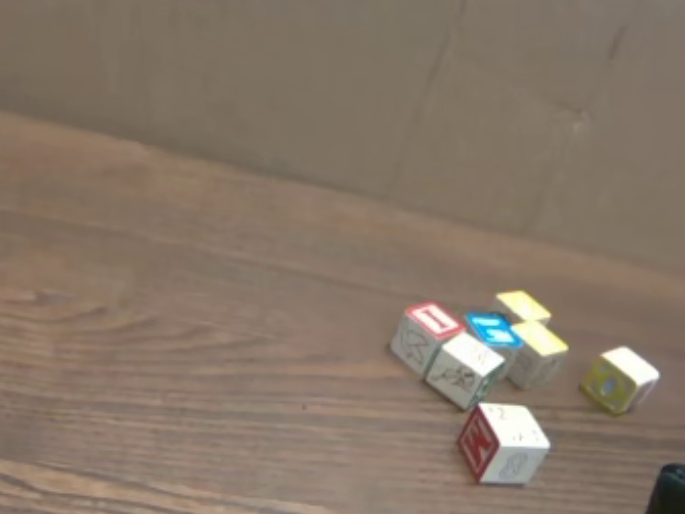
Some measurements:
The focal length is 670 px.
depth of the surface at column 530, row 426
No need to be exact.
0.36 m.
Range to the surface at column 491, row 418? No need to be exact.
0.35 m.
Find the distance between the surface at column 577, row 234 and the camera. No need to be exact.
0.68 m.
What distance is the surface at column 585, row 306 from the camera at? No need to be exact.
0.58 m.
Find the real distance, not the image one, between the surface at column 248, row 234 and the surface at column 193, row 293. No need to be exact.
0.10 m.
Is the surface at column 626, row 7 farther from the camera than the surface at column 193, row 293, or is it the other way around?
The surface at column 626, row 7.
